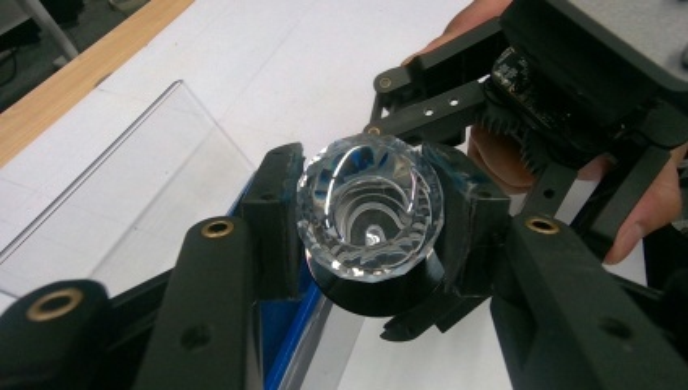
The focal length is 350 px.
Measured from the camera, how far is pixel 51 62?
153.7 centimetres

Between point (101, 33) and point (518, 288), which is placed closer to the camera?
point (518, 288)

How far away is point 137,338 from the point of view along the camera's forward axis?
65mm

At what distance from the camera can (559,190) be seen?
0.406 feet

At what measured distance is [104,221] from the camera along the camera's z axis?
0.627 ft

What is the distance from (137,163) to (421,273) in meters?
0.172

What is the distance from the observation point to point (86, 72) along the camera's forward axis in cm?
40.4

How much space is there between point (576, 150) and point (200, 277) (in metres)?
0.125

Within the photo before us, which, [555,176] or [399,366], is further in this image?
[399,366]

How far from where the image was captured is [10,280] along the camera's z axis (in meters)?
0.153

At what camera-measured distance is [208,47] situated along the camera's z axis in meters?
0.391

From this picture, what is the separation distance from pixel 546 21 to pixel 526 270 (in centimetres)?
6.8

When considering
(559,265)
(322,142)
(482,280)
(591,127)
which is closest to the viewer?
(559,265)

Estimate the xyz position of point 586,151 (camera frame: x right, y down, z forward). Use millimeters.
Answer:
(83, -15, 119)

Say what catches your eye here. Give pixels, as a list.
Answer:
- clear faceted glass knob (369, 208)

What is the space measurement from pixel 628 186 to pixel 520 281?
0.248 ft

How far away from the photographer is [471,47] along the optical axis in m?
0.138

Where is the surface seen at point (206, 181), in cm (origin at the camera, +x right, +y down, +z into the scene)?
(-11.2, -1.2, 28.5)
